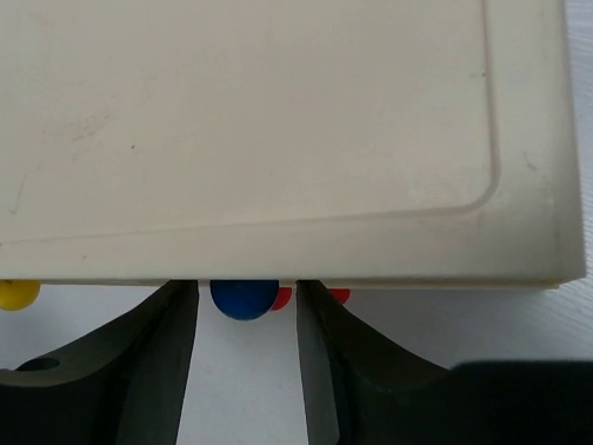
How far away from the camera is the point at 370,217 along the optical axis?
0.09 m

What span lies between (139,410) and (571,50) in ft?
1.02

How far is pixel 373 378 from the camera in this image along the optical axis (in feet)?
0.23

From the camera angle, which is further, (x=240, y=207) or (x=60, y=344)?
(x=60, y=344)

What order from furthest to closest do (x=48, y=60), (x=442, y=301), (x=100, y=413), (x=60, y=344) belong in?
1. (x=60, y=344)
2. (x=442, y=301)
3. (x=48, y=60)
4. (x=100, y=413)

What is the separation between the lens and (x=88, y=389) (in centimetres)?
5.8

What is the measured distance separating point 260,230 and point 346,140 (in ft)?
0.08

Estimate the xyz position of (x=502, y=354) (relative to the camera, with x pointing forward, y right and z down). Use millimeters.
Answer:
(276, 121, 78)

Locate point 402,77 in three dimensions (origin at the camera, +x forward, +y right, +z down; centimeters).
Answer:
(9.2, 2.1, -2.8)

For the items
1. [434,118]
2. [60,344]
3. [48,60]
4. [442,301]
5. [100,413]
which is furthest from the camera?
[60,344]

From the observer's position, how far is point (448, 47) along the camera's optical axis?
0.09 m

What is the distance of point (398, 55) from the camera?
0.304 feet

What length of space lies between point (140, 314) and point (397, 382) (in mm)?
77

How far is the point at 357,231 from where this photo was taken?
91 mm

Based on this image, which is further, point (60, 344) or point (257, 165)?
point (60, 344)

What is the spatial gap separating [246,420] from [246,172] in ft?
0.96

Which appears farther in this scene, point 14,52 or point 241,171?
point 14,52

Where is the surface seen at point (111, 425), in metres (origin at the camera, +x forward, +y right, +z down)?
(0.065, -0.027, 0.030)

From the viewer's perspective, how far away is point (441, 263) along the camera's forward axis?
3.34 inches

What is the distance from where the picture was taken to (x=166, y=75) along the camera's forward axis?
0.11m

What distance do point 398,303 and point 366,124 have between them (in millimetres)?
232

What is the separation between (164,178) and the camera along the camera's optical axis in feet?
0.35

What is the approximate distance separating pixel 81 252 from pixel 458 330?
0.24 m
